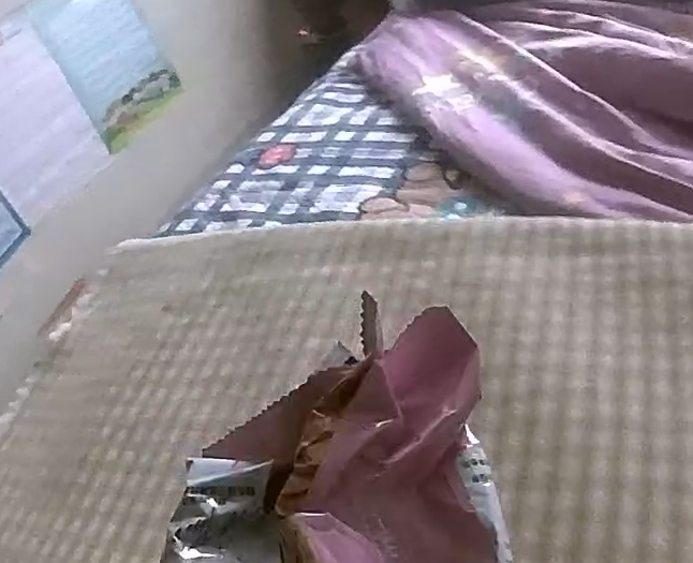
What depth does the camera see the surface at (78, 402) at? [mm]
317 mm
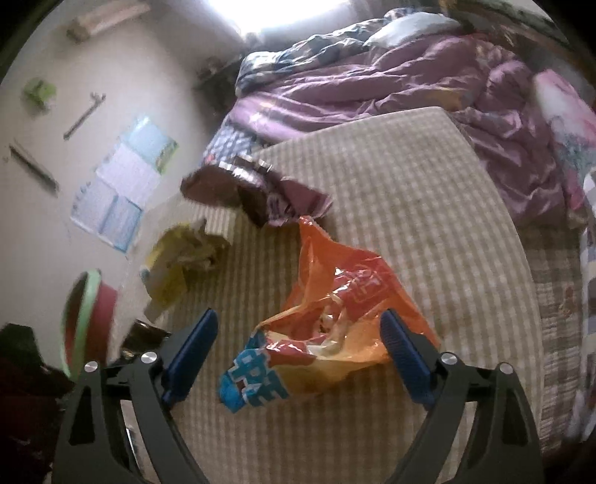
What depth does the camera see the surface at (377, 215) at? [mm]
180 mm
